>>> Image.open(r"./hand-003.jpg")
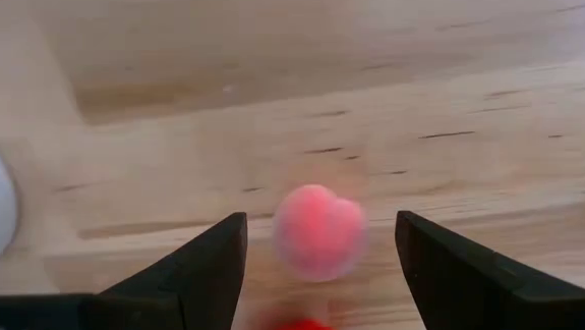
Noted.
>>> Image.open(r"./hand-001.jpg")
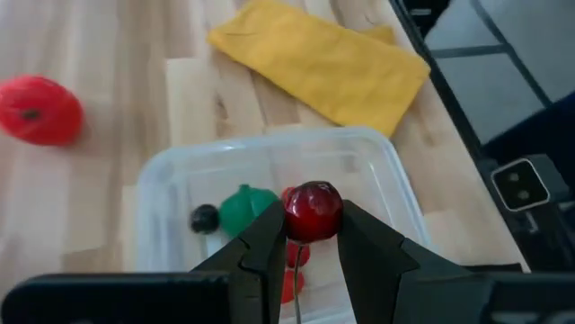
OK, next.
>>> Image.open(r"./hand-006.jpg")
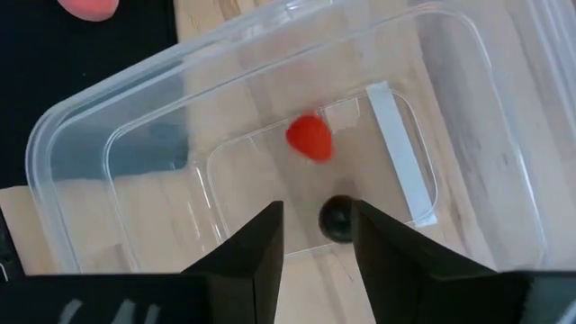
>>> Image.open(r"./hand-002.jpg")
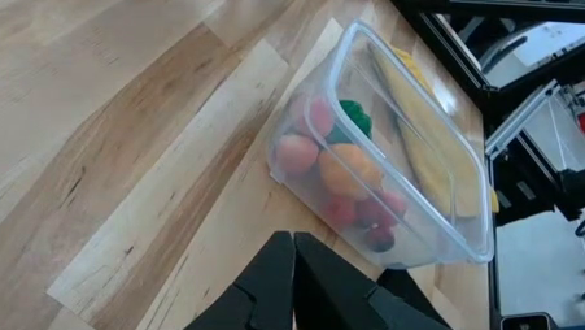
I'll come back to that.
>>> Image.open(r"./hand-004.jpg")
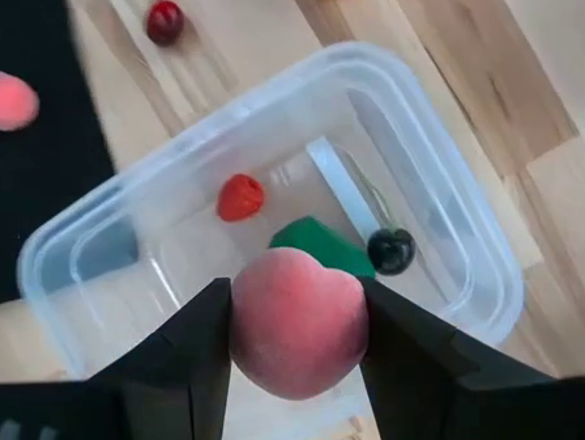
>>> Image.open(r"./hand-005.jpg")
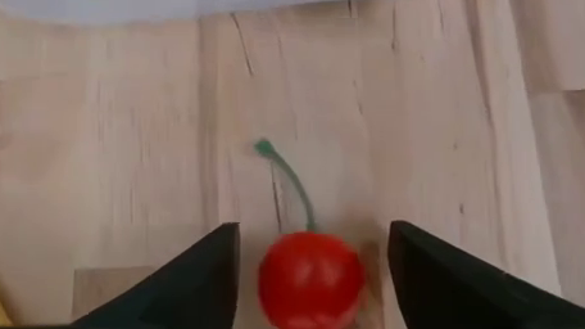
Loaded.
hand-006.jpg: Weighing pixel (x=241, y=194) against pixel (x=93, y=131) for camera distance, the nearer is pixel (x=93, y=131).
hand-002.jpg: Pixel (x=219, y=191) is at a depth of 0.268 m.
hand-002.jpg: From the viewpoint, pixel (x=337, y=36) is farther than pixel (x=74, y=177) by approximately 0.281 m.
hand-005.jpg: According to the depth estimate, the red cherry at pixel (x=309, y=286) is 0.099 m from the camera.
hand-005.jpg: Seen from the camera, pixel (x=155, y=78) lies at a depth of 0.131 m.
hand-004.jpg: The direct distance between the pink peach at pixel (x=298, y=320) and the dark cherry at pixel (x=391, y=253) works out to 0.145 m.
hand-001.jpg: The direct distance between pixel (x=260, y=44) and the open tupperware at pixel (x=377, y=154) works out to 0.200 m.
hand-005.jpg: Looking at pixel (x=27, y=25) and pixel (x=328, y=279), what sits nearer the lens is pixel (x=328, y=279).
